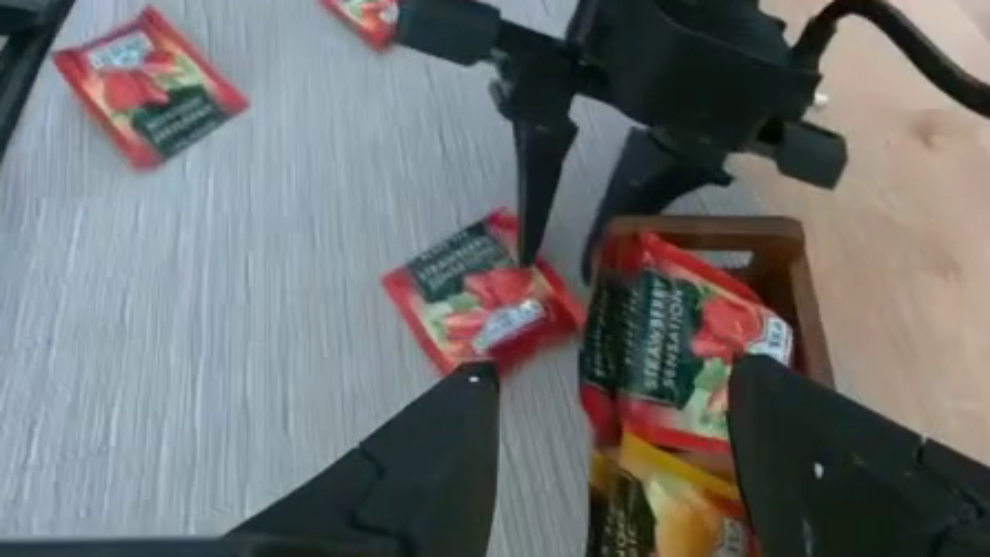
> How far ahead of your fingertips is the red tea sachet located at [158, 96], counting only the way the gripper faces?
I'd say 0.292 meters.
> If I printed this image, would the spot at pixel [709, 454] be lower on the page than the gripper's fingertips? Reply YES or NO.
YES.
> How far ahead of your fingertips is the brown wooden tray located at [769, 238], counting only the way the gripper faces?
I'd say 0.130 meters.
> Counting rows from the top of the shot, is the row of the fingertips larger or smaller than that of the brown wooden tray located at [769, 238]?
The row number is larger for the fingertips.
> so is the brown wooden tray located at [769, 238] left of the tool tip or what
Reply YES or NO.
NO
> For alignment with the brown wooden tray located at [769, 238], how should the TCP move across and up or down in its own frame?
You'd move 0.065 meters to the right and 0.023 meters down.
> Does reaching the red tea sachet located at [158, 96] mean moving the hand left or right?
Left, as far as I can tell.
